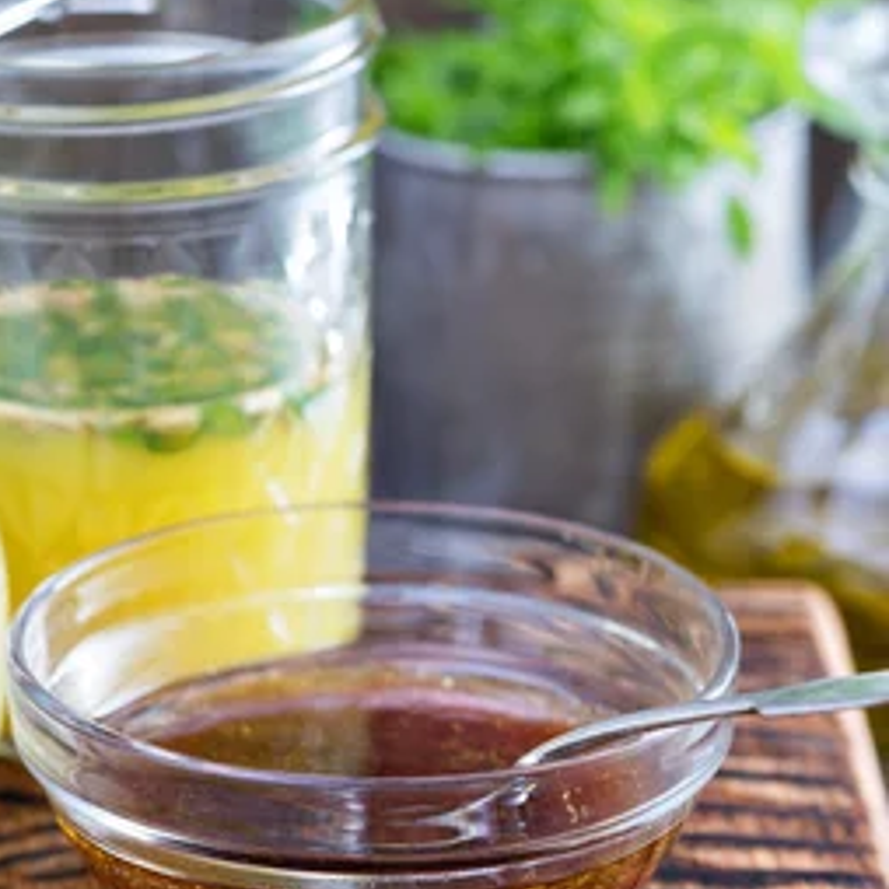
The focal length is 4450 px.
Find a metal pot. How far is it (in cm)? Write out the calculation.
Location: (565, 316)
Edges: (376, 397), (806, 215)
Apparent size = sqrt((806 - 376)**2 + (397 - 215)**2) = 467 px
True size ~ 9.7 cm
Depth = focal length * true size / apparent size = 4450 * 9.7 / 467 = 92.4 cm
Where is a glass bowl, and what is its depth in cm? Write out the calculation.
Location: (369, 740)
Edges: (19, 740), (726, 740)
Apparent size = 726 - 19 = 707 px
True size ~ 11.3 cm
Depth = focal length * true size / apparent size = 4450 * 11.3 / 707 = 71.1 cm
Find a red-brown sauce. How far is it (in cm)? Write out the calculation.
Location: (365, 747)
Edges: (71, 831), (652, 866)
Apparent size = sqrt((652 - 71)**2 + (866 - 831)**2) = 582 px
True size ~ 8.9 cm
Depth = focal length * true size / apparent size = 4450 * 8.9 / 582 = 68.0 cm
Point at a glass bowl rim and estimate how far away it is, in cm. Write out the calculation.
Location: (365, 785)
Edges: (15, 673), (736, 624)
Apparent size = sqrt((736 - 15)**2 + (673 - 624)**2) = 723 px
True size ~ 11.2 cm
Depth = focal length * true size / apparent size = 4450 * 11.2 / 723 = 68.9 cm
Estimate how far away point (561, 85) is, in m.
0.925
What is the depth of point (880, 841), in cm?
73.9
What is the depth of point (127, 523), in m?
0.757
